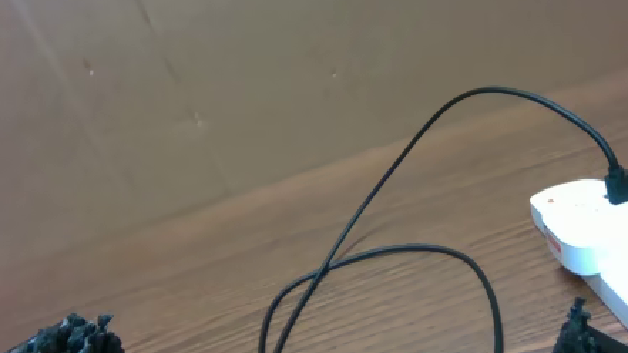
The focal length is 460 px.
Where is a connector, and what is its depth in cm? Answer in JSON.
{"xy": [618, 182], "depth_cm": 28.7}
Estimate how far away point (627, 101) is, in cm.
51.4
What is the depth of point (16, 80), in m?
0.589
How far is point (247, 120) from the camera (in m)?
0.619
